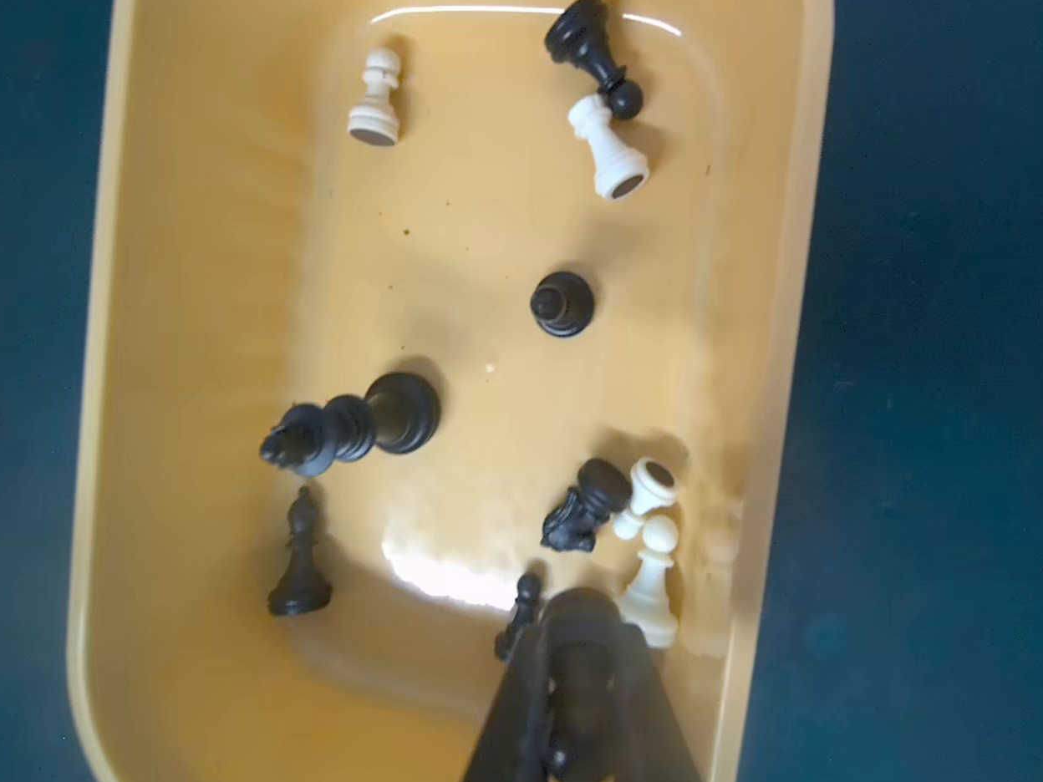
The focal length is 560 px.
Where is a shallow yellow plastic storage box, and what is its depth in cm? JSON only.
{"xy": [166, 284], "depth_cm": 15.2}
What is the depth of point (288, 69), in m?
0.18
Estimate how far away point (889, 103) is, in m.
0.17
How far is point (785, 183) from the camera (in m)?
0.11
